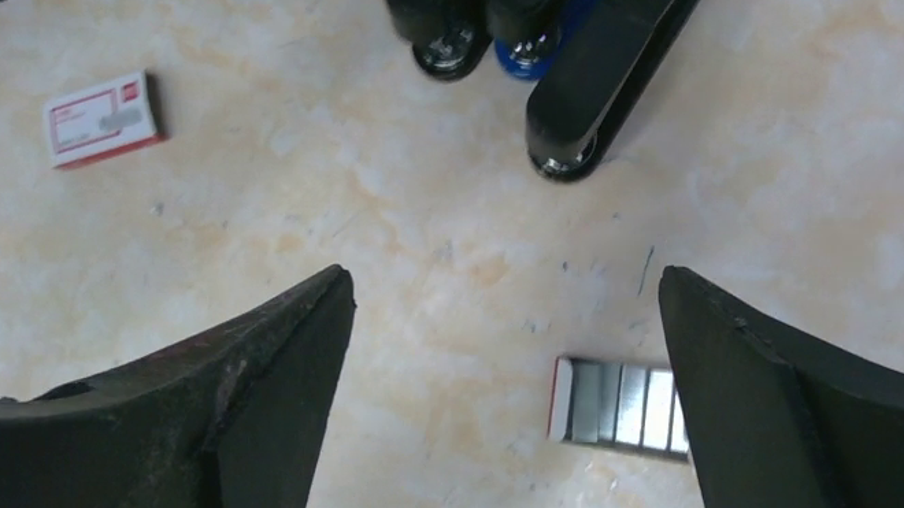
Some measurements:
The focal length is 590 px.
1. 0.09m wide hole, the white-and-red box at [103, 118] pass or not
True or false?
True
